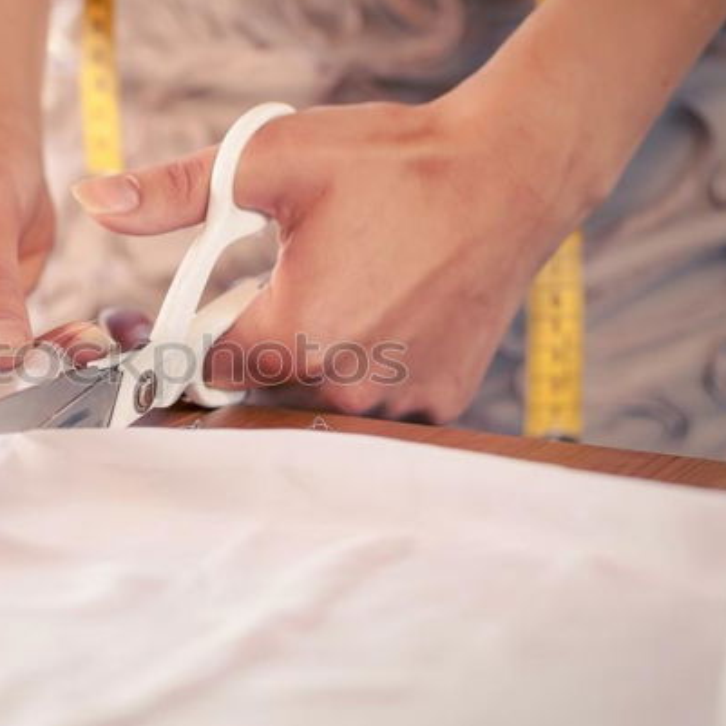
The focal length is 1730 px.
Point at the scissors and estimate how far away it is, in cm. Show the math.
Position in the image: (167, 337)
Opposite edges: (69, 428), (290, 109)
Apparent span = √((290 - 69)² + (428 - 109)²) = 388 px
Physical span ≈ 12.5 cm
Depth = focal length · physical span / apparent span = 1730 · 12.5 / 388 = 55.7 cm
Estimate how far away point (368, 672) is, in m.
0.404
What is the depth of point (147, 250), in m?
0.722
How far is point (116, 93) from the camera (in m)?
0.714
